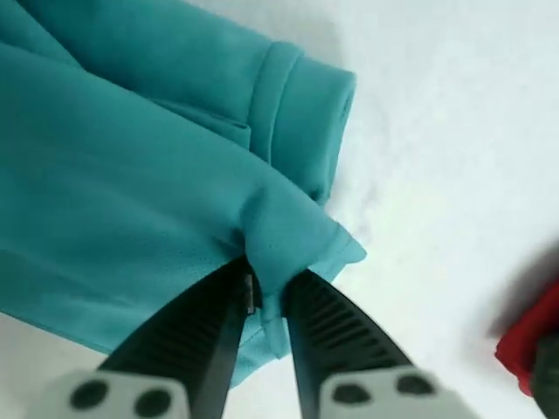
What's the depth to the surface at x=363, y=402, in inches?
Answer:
Approx. 2.8 in
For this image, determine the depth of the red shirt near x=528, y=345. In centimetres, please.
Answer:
Approx. 16.0 cm
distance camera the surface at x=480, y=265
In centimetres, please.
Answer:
Approx. 16.0 cm
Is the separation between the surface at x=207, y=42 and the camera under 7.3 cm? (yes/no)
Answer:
No
